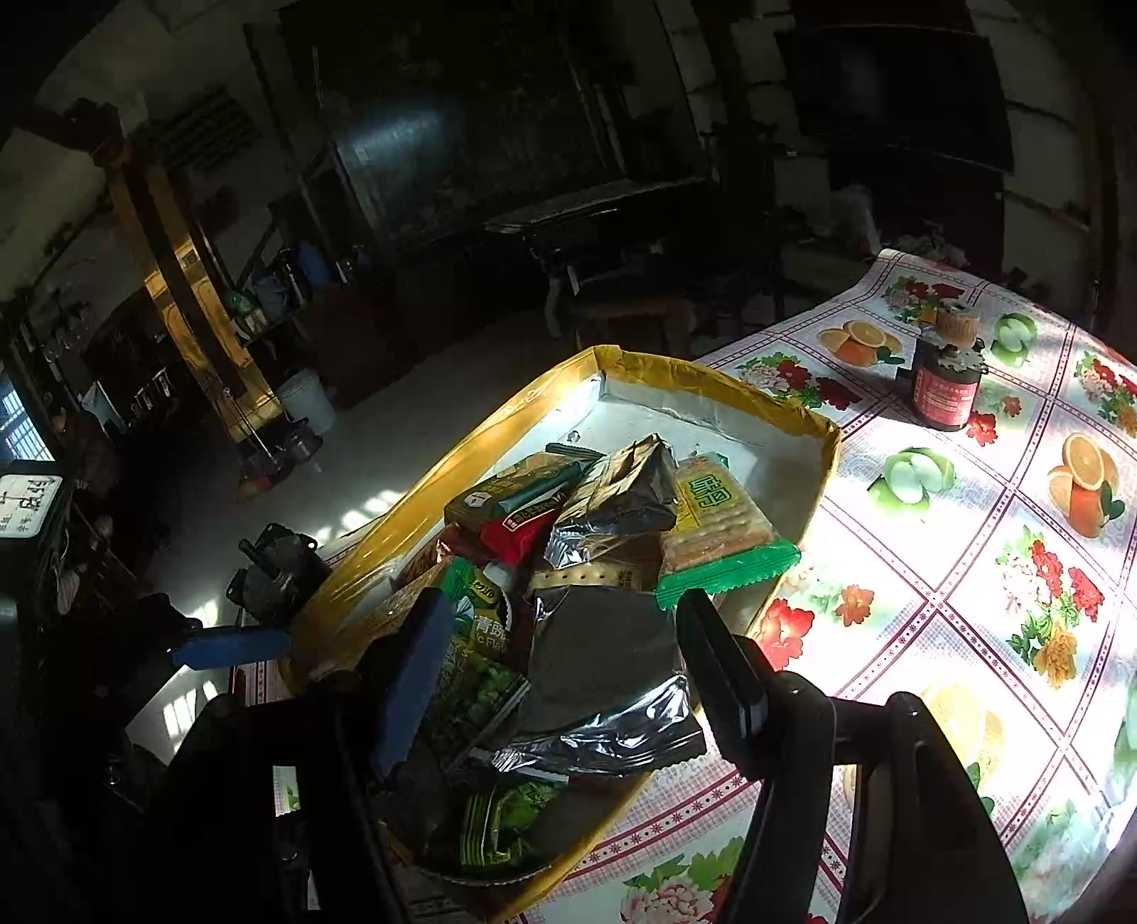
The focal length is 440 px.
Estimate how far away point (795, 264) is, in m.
1.771
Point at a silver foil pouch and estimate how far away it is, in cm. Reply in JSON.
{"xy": [625, 495], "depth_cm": 19.3}
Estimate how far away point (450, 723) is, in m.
0.148
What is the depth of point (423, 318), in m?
2.529
